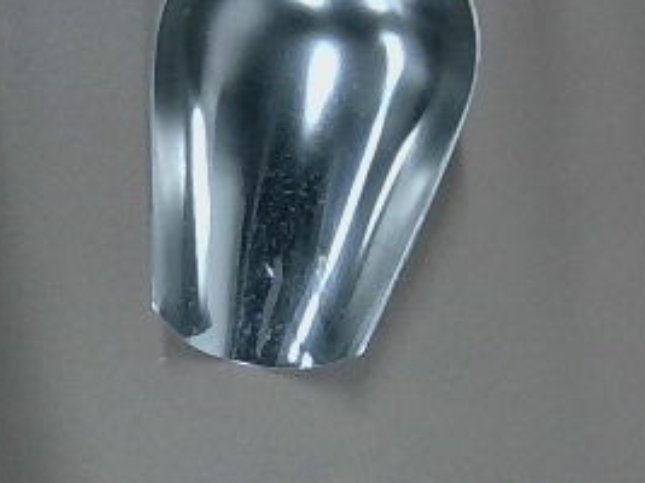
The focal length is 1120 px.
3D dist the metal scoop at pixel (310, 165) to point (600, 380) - 12 centimetres
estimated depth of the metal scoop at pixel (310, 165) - 35 centimetres
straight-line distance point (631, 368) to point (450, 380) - 6 centimetres
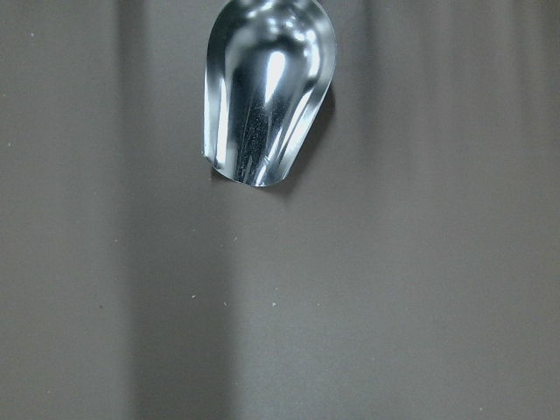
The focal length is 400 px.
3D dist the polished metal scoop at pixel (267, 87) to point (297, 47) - 4 centimetres
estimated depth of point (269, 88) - 31 centimetres
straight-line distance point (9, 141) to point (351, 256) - 30 centimetres
